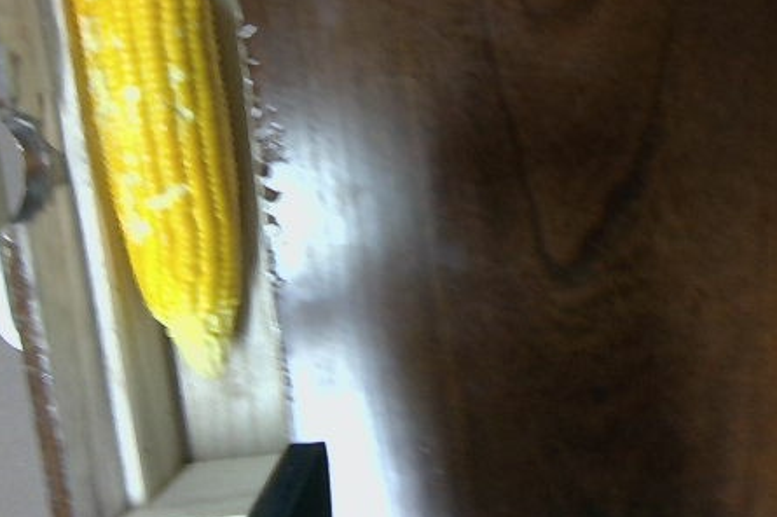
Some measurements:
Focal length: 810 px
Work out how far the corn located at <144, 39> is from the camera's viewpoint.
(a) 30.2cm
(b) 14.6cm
(a)
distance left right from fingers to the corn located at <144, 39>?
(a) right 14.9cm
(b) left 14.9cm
(b)
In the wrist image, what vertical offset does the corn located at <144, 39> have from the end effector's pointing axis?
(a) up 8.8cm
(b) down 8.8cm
(a)
